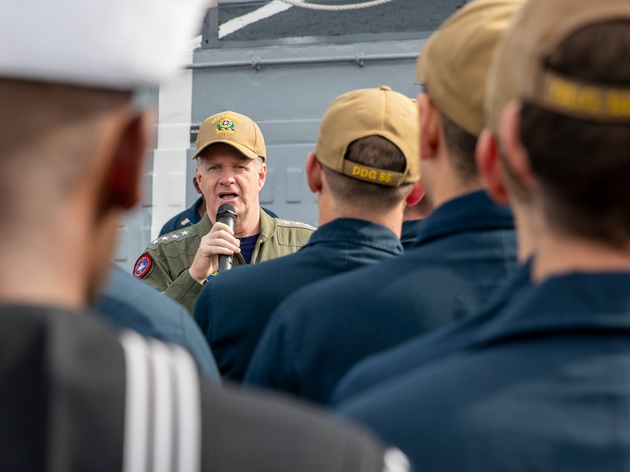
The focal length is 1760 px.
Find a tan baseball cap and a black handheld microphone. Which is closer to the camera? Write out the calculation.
Tan baseball cap: pixel (467, 57), depth ≈ 265.5 cm
Black handheld microphone: pixel (229, 221), depth ≈ 430.3 cm
Compare the depths: 265.5 < 430.3
Closer: tan baseball cap
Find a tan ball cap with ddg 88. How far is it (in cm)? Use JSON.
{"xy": [367, 124], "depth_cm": 306.7}
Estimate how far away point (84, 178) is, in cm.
205.0
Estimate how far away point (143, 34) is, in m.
2.08
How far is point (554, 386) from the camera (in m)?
2.21
